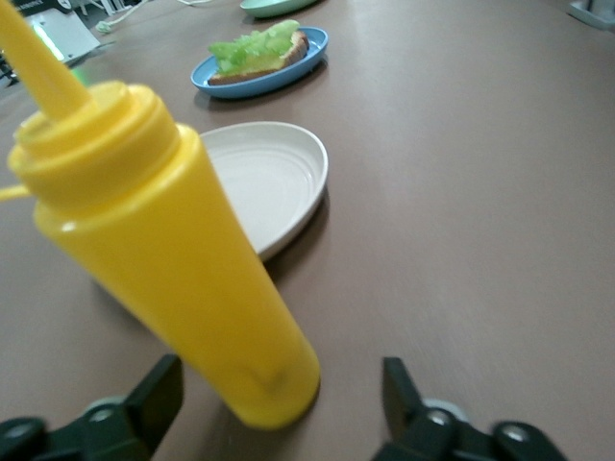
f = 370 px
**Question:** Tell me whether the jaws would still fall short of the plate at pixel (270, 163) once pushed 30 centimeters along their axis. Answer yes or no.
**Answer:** No.

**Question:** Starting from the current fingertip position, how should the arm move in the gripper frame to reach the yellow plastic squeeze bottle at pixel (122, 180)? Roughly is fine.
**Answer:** 3 centimeters to the left, 8 centimeters up, 7 centimeters back.

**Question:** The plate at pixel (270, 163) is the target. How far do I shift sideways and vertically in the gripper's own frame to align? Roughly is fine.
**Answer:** 2 centimeters to the left, 10 centimeters up.

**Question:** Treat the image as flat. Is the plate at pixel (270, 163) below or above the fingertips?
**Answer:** Above.

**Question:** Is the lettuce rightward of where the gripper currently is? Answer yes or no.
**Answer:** No.

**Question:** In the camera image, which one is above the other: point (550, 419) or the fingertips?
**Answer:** The fingertips.

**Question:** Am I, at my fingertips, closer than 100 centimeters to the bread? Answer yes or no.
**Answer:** Yes.

